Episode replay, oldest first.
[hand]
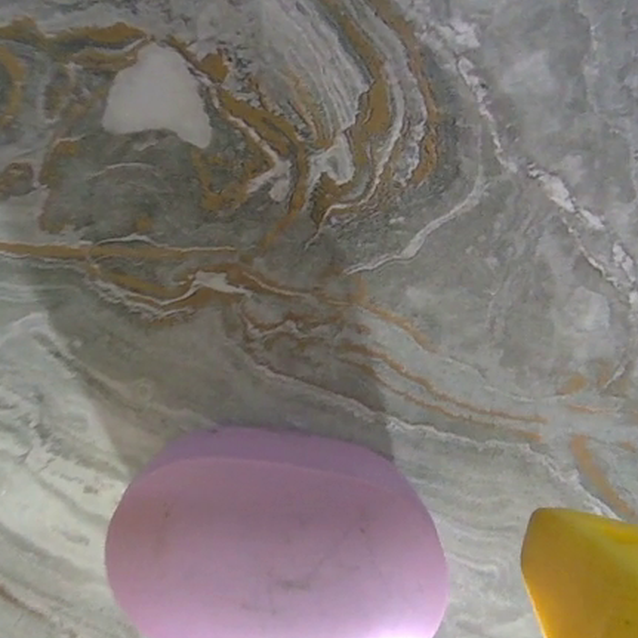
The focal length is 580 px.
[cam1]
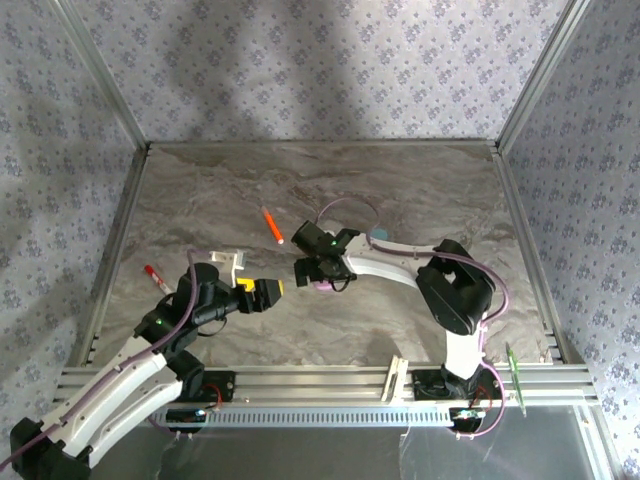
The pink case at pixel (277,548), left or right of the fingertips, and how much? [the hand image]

right by 0.005 m

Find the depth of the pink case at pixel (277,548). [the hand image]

0.096 m

